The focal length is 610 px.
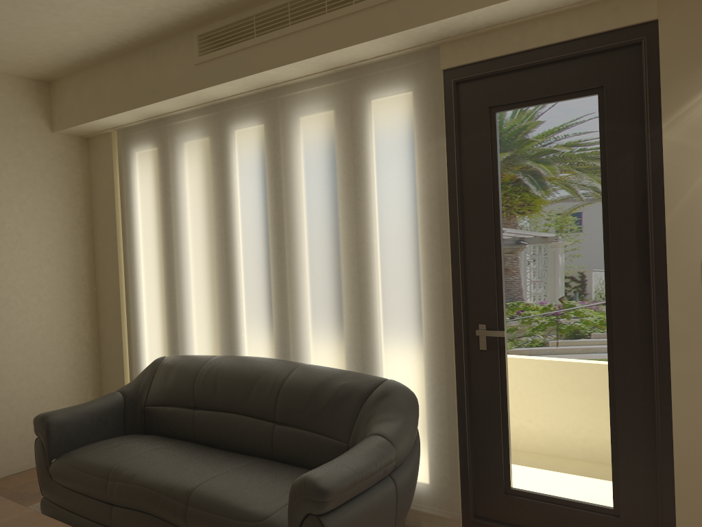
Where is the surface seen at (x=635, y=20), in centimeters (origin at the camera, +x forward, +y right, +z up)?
(260, 122, 104)

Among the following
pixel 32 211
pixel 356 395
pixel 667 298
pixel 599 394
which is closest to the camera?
pixel 667 298

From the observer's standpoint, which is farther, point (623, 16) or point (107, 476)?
point (107, 476)

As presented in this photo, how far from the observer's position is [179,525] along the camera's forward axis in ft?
9.54

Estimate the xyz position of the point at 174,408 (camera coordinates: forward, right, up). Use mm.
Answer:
(3850, -1118, -918)

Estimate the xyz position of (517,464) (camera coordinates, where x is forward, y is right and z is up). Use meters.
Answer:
(3.07, 0.84, -1.02)

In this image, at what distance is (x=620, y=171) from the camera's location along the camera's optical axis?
2696 mm

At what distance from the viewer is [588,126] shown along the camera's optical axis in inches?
110

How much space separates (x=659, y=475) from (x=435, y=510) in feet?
3.81

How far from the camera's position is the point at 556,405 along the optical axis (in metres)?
2.94

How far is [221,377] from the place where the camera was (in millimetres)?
3658

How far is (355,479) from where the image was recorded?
2535 millimetres

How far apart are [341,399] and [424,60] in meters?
1.83

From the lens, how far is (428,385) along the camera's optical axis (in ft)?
10.7

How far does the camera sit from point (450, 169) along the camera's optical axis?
3157 mm

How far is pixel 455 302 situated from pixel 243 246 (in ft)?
5.15

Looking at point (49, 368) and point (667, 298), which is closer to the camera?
point (667, 298)

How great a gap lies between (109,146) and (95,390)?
203cm

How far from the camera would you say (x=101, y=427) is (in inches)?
153

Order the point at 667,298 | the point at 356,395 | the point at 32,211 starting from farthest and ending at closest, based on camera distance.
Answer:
the point at 32,211, the point at 356,395, the point at 667,298

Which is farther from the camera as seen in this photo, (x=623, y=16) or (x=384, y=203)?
(x=384, y=203)

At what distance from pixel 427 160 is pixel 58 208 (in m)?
3.22

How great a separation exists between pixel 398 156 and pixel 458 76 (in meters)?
0.51
